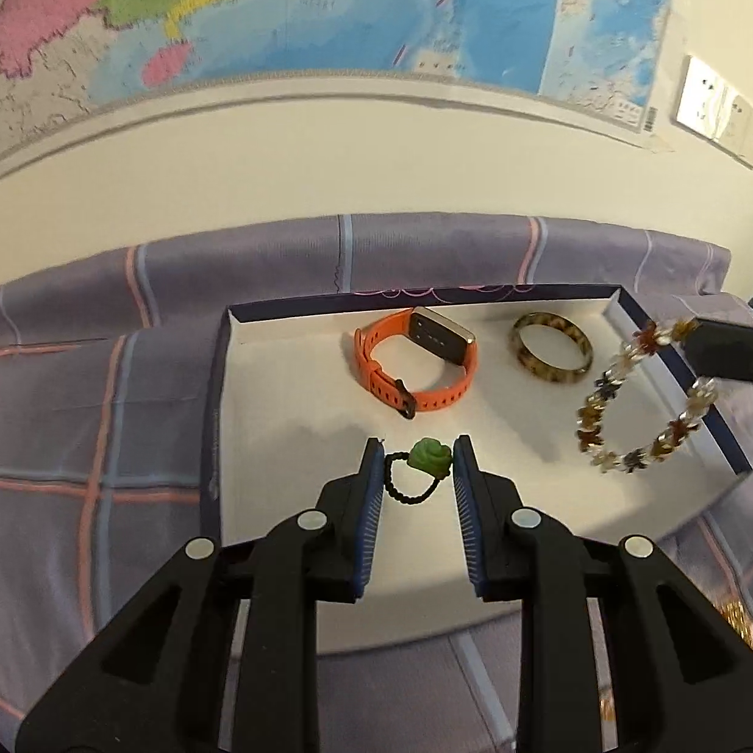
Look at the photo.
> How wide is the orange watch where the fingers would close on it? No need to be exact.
69 mm.
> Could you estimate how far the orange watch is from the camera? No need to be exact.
227 mm.
